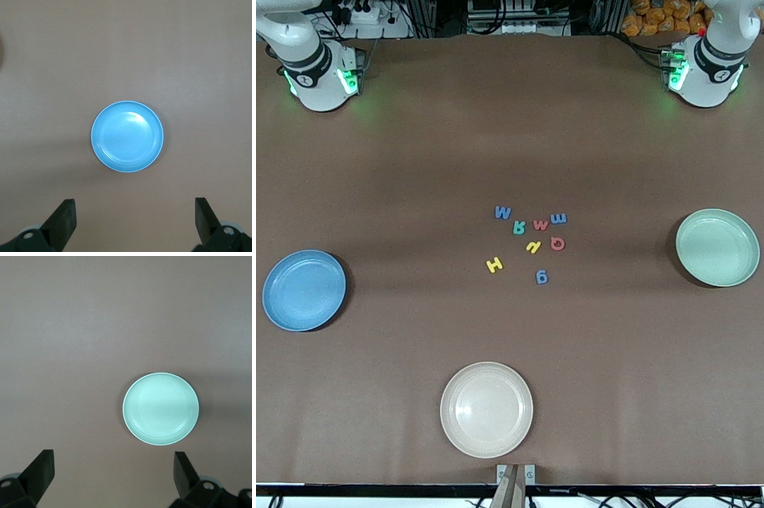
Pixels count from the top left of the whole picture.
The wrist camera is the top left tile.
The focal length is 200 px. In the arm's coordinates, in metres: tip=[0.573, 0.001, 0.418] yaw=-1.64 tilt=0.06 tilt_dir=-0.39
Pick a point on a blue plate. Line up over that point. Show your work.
Blue plate: at (126, 136)
Where the gripper would land: (142, 138)
Offset right in the image ~ -0.043 m
Offset up in the image ~ 0.007 m
Image right, in the arm's axes = (cos(yaw), sin(yaw)) = (cos(-1.64), sin(-1.64)) = (-0.069, -0.998)
Image up, in the arm's axes = (-sin(yaw), cos(yaw)) = (0.998, -0.069)
Move = offset right * image right + offset up * image up = -0.043 * (-0.069, -0.998) + 0.007 * (0.998, -0.069) = (0.010, 0.042) m
Target = tip + move = (0.573, 0.001) + (0.010, 0.042) = (0.583, 0.043) m
Distance to move = sqrt(0.010**2 + 0.042**2) = 0.043 m
Lined up before moving (within 0.02 m)? 0.043 >= 0.02, so no
